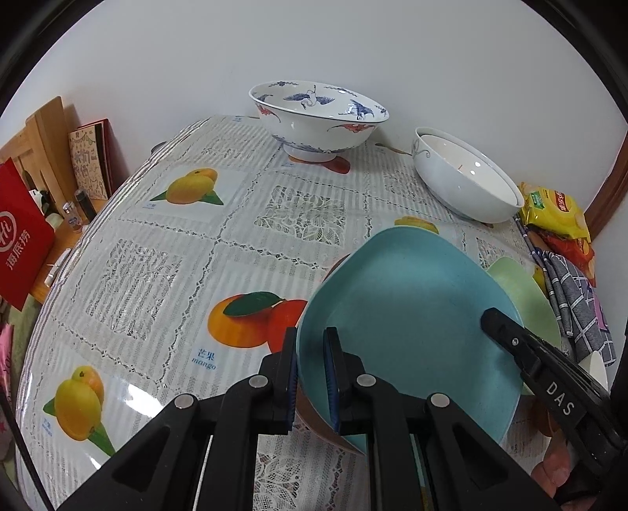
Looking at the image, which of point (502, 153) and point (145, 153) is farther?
point (145, 153)

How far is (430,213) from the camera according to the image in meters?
0.267

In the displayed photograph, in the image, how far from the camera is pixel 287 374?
8.2 cm

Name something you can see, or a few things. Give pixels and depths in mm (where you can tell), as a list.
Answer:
- blue-and-white patterned bowl (317, 117): 200 mm
- red bag (20, 240)
- blue square plate (412, 314): 148 mm

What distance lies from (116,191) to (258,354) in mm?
270

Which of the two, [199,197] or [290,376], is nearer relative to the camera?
[290,376]

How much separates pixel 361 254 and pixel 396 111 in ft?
1.082

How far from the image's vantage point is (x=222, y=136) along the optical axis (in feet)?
0.996

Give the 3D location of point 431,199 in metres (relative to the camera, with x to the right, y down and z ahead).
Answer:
(0.167, -0.101, 0.291)

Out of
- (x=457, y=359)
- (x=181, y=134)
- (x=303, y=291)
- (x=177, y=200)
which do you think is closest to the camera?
(x=457, y=359)

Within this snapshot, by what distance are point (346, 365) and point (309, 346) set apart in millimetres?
35

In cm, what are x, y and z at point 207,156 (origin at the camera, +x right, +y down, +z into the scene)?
(-13.4, -15.1, 26.7)

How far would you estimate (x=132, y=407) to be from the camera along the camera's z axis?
0.109m

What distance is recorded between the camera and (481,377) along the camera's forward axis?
0.398 ft

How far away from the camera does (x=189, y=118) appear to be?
361 mm

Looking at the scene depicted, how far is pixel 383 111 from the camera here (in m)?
0.257

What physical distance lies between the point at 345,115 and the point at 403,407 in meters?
0.376

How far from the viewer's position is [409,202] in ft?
0.889
